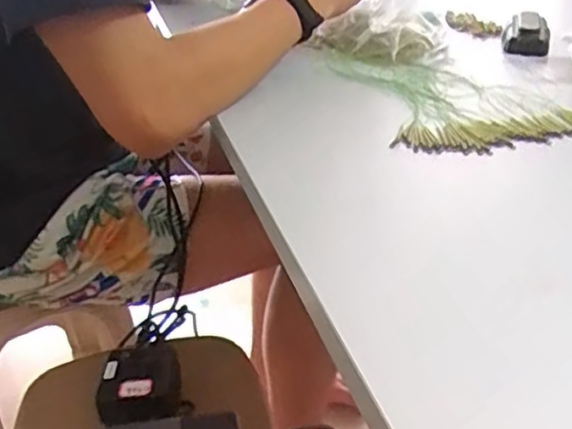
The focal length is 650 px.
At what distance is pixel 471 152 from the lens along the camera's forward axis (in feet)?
1.792

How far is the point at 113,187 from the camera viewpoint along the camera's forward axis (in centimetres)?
89.2

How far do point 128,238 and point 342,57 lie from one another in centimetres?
36.4

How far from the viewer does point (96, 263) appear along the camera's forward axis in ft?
2.843

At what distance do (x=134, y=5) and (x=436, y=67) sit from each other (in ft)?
1.099

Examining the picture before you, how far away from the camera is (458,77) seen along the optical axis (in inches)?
27.08

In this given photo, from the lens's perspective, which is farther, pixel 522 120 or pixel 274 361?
pixel 274 361

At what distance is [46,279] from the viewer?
85.3 centimetres

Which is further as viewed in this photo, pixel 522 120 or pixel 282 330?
pixel 282 330

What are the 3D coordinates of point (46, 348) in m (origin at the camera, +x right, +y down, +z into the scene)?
(-0.546, 0.306, 1.494)

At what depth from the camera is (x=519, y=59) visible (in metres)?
0.746

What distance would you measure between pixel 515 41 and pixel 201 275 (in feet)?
1.695

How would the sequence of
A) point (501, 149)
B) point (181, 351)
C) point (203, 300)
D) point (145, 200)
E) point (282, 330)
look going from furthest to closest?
1. point (203, 300)
2. point (282, 330)
3. point (145, 200)
4. point (181, 351)
5. point (501, 149)

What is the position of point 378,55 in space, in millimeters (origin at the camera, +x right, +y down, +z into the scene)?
(105, -181, 737)

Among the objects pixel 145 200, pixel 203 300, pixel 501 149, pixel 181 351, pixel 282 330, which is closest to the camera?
pixel 501 149

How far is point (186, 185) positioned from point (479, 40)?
0.437 m

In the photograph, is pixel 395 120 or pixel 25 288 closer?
pixel 395 120

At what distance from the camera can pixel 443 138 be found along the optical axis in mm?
572

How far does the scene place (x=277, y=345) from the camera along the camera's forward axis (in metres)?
1.009

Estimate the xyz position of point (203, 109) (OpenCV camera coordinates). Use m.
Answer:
(-0.080, -0.102, 0.632)

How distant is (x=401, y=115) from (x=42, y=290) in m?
0.549

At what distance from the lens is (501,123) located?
0.590 meters

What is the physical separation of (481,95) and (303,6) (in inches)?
8.31
